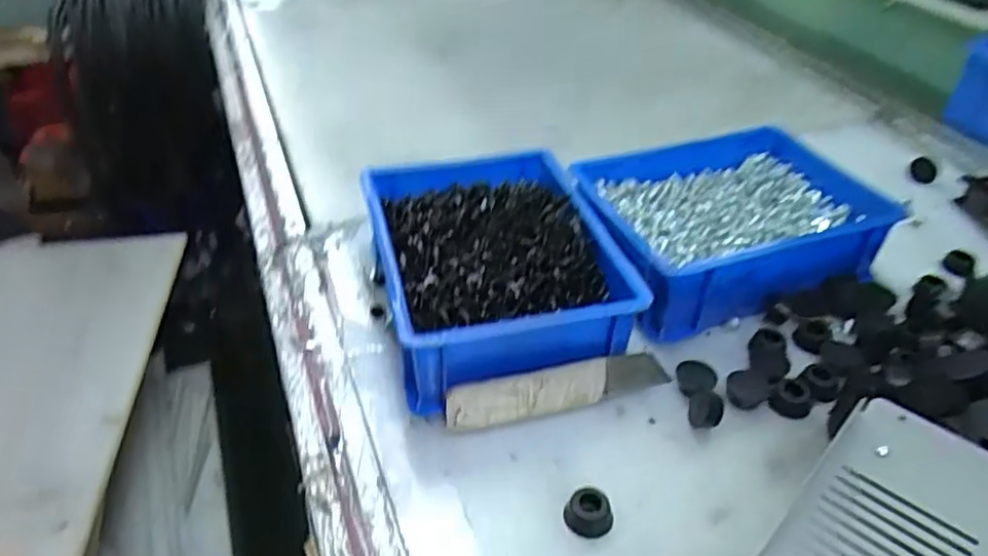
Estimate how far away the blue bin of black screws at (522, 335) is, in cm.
47.1
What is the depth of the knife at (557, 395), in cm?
41.3
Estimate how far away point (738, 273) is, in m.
0.492
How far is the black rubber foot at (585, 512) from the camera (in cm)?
35.4
